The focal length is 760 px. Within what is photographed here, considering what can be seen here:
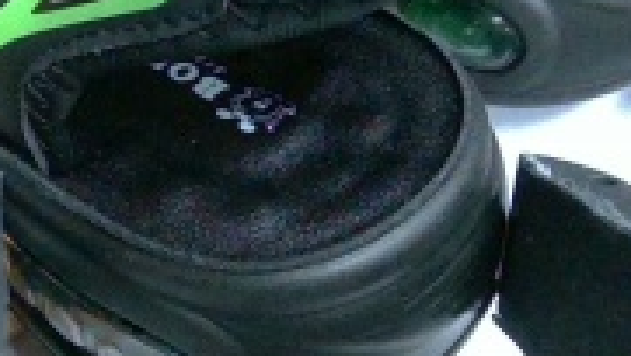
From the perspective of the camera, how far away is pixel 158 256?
0.257 feet

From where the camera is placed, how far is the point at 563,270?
0.09 m

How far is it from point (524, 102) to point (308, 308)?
0.09m

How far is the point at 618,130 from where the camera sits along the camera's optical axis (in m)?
0.18

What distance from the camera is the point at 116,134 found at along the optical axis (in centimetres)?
8.9

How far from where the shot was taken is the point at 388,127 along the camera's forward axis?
0.293 feet

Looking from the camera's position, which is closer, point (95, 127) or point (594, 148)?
point (95, 127)

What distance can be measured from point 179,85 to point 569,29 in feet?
0.26

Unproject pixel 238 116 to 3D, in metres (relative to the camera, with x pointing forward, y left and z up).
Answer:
(0.089, 0.009, 0.007)

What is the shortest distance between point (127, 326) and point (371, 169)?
1.28 inches

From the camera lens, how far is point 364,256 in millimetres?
79

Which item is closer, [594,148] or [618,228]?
[618,228]

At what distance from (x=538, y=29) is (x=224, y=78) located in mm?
69

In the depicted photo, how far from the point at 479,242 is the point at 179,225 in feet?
0.11

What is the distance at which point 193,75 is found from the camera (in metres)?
0.09

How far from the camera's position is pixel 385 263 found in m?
0.08

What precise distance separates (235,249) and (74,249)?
0.02 m

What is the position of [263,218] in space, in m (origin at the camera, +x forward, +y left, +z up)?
(0.081, 0.006, -0.004)

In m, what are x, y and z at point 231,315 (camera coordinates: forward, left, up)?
(0.077, 0.009, -0.014)

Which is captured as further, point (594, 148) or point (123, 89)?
point (594, 148)

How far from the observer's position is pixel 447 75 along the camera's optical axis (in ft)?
0.31
